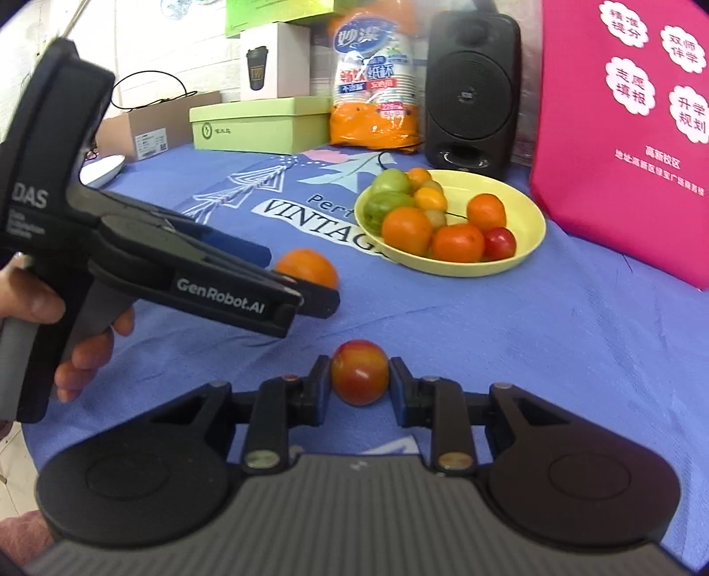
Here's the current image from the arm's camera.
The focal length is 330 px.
> what depth is the surface at <492, 320> at
Measure in mm. Leave out the unit.
208
> How far off is the surface at <112, 406> from whoever took this picture (mm)? Leave out the unit.
145
> Pick the nearer of the surface at <146, 404> and the surface at <444, 270>.
surface at <146, 404>
> If you measured straight from the surface at <146, 404> to the surface at <382, 421> with a ruler, what would you get (mm)? Leave out the unit.
131
> is the surface at <382, 421> more distant from the lens than the surface at <281, 129>
no
> Tell me the distance between the camera and the surface at <592, 328>. Measure in mm. Leave out the unit.
194
> Give an estimate of the distance between the surface at <281, 129> and the surface at <112, 406>. Measure in mm. Leave out the unit.
453
